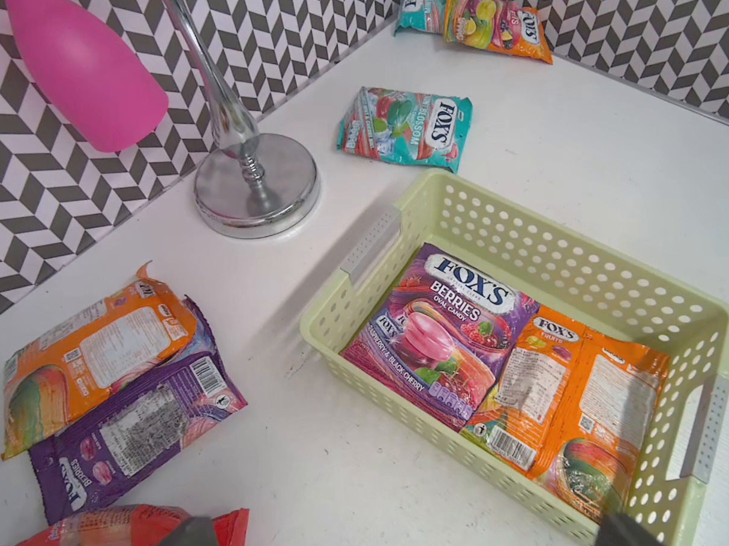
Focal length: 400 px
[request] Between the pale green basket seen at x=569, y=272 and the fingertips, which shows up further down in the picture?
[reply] the fingertips
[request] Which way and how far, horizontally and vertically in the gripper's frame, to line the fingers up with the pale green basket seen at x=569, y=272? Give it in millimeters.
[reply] 174 to the right, 64 down
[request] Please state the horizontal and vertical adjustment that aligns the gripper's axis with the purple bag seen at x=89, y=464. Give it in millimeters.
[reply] 241 to the left, 176 down
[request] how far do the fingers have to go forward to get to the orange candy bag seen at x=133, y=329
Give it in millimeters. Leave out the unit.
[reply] 242
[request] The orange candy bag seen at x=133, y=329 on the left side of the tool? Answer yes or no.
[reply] yes
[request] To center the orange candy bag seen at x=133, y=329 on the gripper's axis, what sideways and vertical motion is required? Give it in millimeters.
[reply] 221 to the left, 99 down
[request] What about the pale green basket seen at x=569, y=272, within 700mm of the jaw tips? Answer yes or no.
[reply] yes
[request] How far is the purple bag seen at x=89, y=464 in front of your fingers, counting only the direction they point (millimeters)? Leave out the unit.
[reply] 172
